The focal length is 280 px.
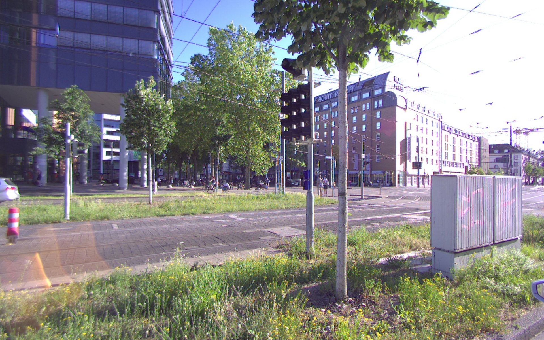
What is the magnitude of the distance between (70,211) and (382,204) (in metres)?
15.4

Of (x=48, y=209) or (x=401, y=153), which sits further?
(x=401, y=153)

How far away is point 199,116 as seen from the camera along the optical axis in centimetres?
3503

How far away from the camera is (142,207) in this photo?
12.8 metres

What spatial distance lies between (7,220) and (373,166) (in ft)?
244

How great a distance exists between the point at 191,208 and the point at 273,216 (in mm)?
3932

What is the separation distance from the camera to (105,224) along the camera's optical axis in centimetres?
912

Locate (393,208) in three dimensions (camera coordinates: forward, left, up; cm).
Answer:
(1452, -622, -183)

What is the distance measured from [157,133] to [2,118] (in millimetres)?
35148

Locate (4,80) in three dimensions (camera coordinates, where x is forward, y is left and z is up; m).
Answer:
(26.88, 26.00, 8.45)

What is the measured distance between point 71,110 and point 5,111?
77.2 feet

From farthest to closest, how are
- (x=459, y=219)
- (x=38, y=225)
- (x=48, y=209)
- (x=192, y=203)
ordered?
(x=192, y=203)
(x=48, y=209)
(x=38, y=225)
(x=459, y=219)

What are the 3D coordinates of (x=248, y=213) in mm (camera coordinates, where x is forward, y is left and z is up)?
(12087, 1092, -1716)

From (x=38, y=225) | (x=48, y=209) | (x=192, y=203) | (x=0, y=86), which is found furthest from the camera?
(x=0, y=86)

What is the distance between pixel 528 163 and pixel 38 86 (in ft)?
324

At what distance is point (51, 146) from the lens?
812 inches

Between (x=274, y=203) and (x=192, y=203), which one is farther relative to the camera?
(x=274, y=203)

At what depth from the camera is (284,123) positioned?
6.10m

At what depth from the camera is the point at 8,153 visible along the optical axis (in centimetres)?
3401

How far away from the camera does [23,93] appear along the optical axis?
30.7 m

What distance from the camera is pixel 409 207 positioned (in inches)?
597

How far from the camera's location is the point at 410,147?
74.4 metres

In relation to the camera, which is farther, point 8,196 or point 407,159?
point 407,159
